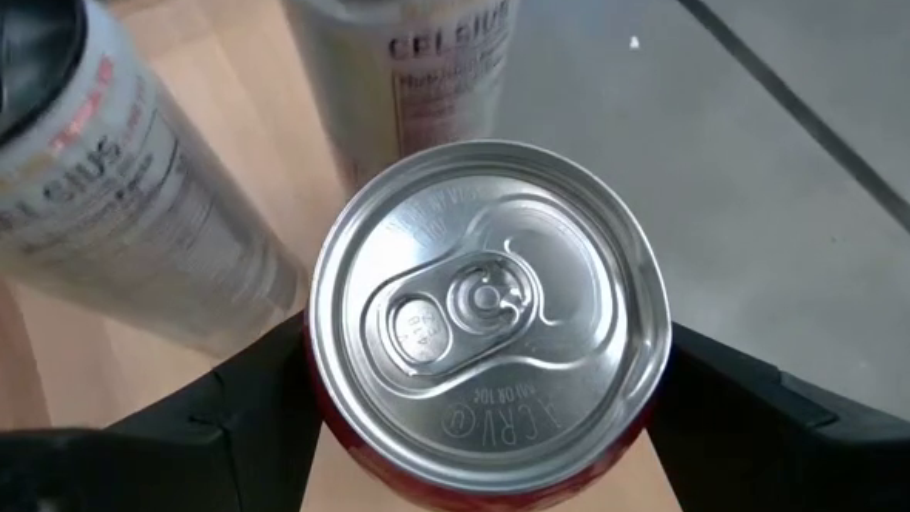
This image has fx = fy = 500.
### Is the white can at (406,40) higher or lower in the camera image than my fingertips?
The white can at (406,40) is higher in the camera image.

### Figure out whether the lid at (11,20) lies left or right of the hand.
Left, that's it.

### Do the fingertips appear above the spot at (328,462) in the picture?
Yes.

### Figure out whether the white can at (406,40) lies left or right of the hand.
Left, that's it.

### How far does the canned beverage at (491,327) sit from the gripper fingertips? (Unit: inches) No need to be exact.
Something like 1 inch.

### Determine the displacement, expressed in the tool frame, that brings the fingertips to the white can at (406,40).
Move the gripper 18 mm to the left, 58 mm up and 13 mm forward.

